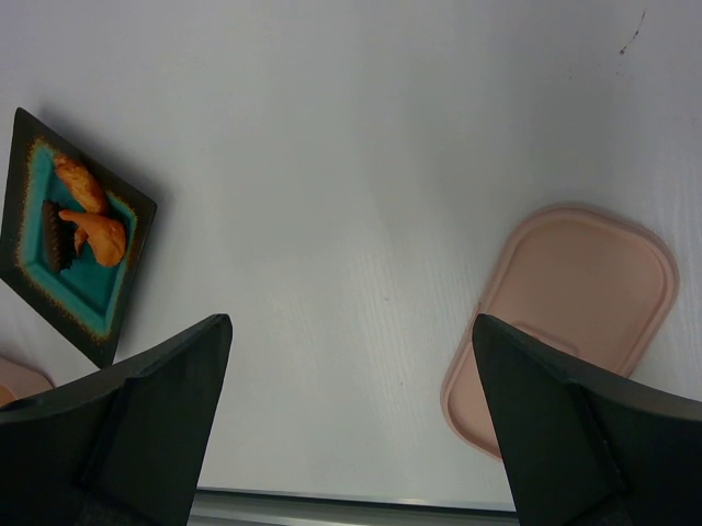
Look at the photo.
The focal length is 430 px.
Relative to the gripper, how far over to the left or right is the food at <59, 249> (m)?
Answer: 0.298 m to the left.
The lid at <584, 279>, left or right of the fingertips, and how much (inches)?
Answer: 5.8 in to the right.
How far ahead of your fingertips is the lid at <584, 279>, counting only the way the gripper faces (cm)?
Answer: 8.7 cm.
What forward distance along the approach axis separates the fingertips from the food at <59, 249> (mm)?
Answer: 212 mm.
